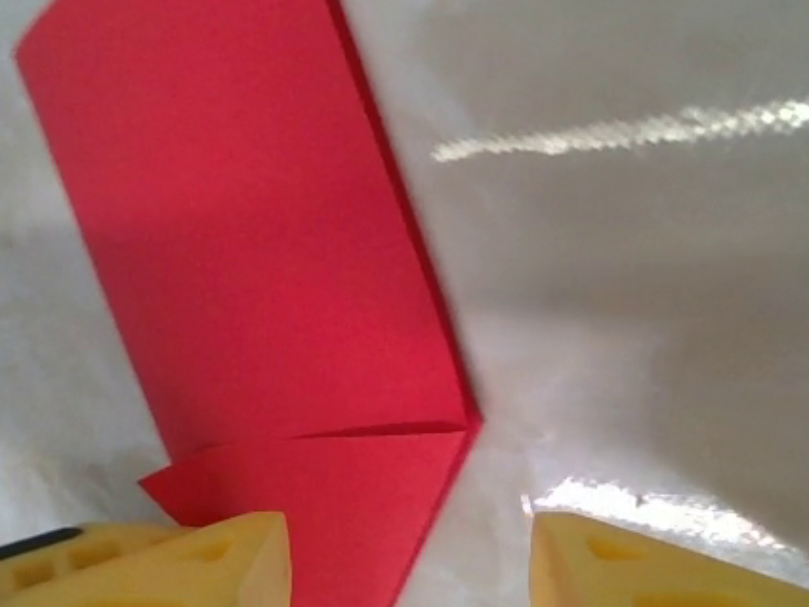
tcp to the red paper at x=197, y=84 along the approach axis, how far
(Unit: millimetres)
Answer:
69 millimetres.
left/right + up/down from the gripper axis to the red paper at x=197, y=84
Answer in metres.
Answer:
0.038 metres left and 0.043 metres up.
